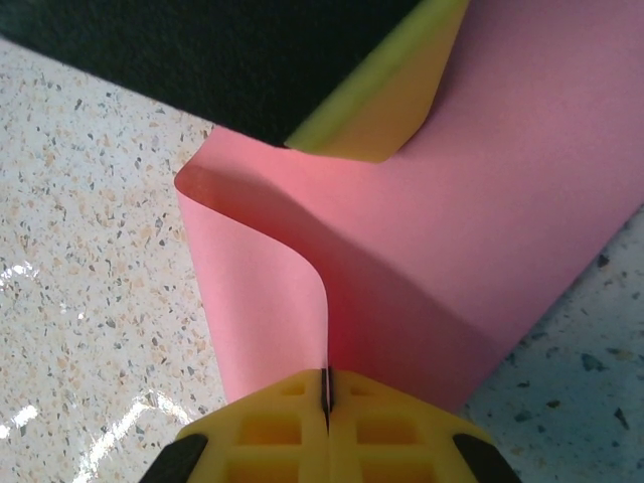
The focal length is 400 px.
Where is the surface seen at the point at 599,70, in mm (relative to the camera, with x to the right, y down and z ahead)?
(53, -34, 75)

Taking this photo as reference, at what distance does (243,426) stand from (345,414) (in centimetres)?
1.8

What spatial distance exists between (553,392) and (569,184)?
0.044 m

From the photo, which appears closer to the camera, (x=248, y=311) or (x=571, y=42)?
(x=571, y=42)

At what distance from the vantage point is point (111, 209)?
0.133 metres

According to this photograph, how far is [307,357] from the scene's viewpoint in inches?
4.10

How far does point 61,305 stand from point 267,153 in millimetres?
104

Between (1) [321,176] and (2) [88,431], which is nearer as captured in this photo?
(1) [321,176]

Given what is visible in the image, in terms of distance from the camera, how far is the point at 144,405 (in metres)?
0.132

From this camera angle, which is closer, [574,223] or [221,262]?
[574,223]

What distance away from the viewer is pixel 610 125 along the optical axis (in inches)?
2.94

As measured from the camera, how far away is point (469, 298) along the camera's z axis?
8.7 centimetres

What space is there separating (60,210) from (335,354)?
116 millimetres

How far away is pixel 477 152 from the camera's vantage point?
3.32 inches

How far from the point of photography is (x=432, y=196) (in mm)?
89

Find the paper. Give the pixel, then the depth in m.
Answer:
(483,232), 0.085 m

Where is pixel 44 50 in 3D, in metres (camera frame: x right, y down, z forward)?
(-0.029, -0.021, 0.041)

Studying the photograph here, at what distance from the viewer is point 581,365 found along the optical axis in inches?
3.20
